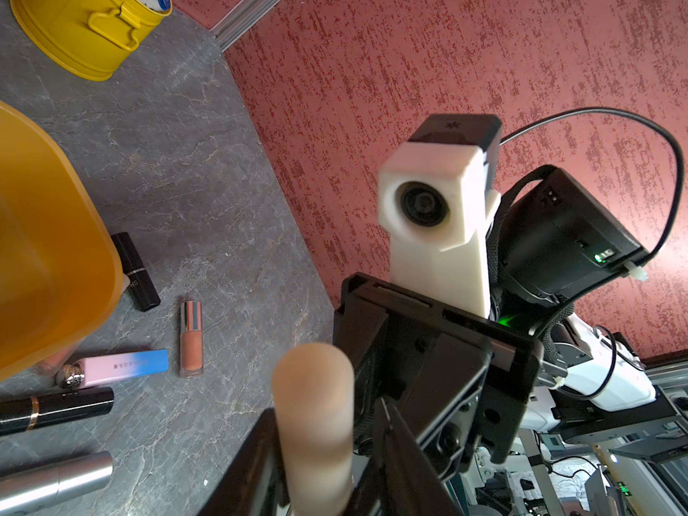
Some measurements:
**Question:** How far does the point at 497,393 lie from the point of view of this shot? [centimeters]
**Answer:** about 13.2 cm

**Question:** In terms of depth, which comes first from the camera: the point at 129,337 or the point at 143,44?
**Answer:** the point at 129,337

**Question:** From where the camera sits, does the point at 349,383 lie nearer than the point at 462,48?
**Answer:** yes

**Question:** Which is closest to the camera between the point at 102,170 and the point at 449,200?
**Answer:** the point at 449,200

